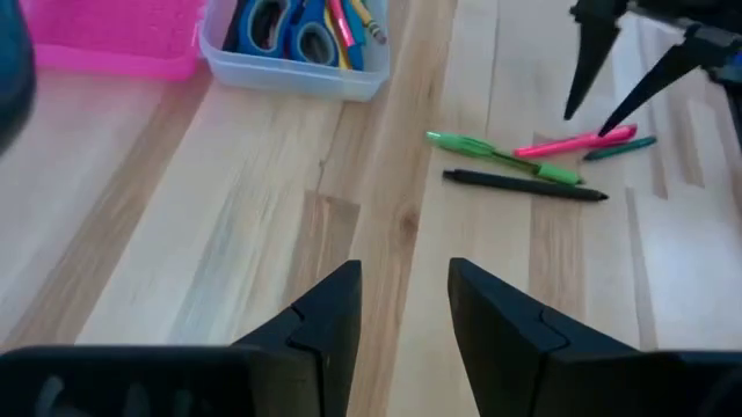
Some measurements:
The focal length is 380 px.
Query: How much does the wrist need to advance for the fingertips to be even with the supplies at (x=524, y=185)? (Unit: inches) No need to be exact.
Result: 8 inches
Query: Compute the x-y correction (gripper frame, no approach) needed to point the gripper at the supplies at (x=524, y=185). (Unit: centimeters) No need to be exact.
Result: Right by 11 centimeters, down by 3 centimeters
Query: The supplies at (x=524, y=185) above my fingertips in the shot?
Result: Yes
